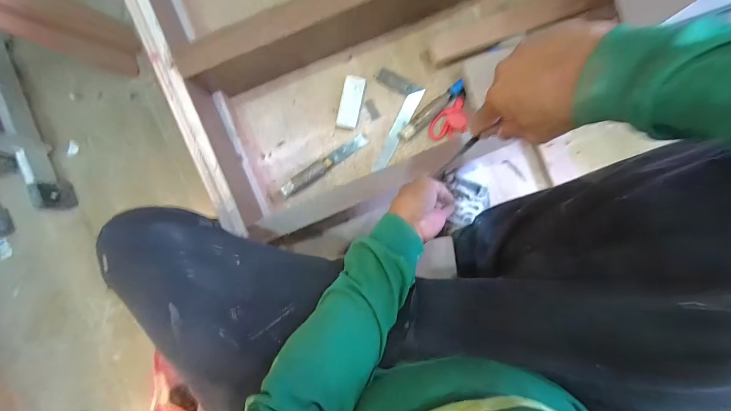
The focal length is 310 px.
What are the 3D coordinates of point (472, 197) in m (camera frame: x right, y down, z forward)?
(0.208, -0.016, 0.601)

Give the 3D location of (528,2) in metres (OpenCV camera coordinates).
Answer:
(0.309, -0.385, 0.584)

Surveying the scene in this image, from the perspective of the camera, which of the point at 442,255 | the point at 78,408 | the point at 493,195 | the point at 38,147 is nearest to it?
the point at 442,255

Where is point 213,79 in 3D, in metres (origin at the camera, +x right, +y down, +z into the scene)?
(-0.277, -0.230, 0.563)

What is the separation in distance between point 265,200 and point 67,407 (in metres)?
0.975

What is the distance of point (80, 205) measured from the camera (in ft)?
2.788

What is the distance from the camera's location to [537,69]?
0.266m

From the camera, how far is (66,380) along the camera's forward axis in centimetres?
90.9

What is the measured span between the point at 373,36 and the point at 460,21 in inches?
7.01

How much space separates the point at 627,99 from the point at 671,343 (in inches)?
7.76

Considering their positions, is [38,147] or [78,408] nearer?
[38,147]

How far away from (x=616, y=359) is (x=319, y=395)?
0.269 m

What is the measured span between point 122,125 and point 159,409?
724mm

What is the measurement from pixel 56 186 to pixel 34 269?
272mm

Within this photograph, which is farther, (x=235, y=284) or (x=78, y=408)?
(x=78, y=408)

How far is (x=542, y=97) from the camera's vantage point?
266 millimetres

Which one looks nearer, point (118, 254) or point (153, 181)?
point (118, 254)

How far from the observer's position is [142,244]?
35.3 cm

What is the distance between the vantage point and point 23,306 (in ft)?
2.902

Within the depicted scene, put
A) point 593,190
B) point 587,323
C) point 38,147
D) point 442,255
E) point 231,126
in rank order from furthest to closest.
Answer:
point 38,147 > point 231,126 > point 442,255 > point 593,190 > point 587,323

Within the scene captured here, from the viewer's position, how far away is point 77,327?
0.913 m

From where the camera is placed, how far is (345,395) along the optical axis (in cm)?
31.1

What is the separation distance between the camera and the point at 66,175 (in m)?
0.831
